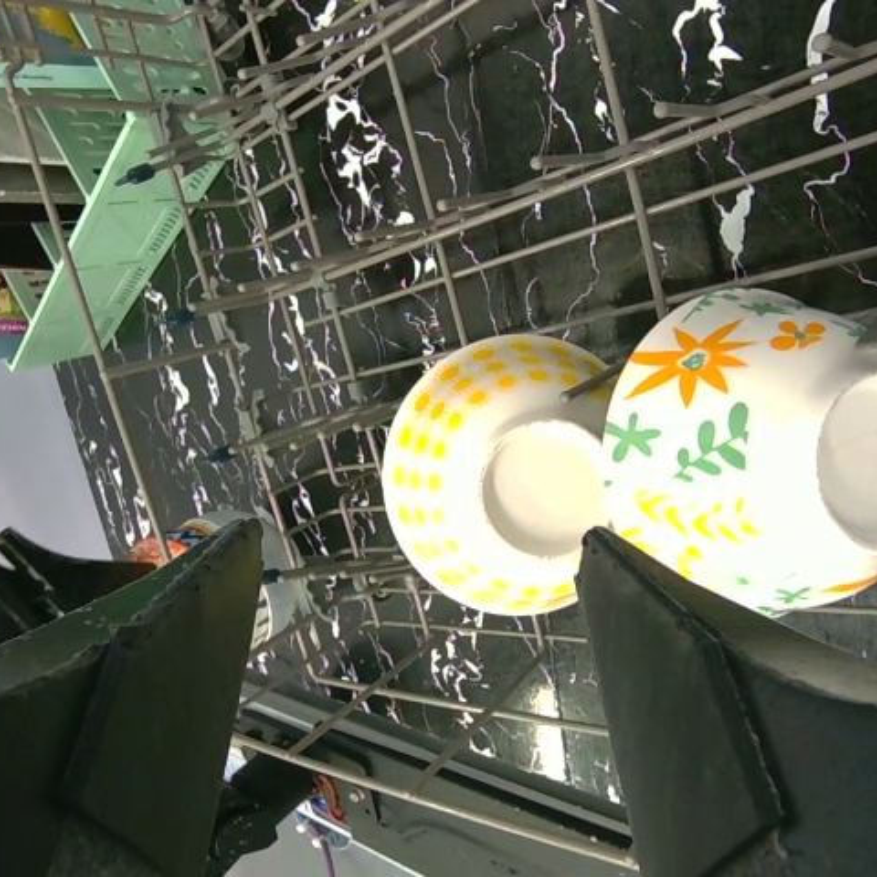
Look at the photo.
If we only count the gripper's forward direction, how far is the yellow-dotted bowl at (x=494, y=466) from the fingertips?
Approximately 83 mm

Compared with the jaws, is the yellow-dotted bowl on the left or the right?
Right

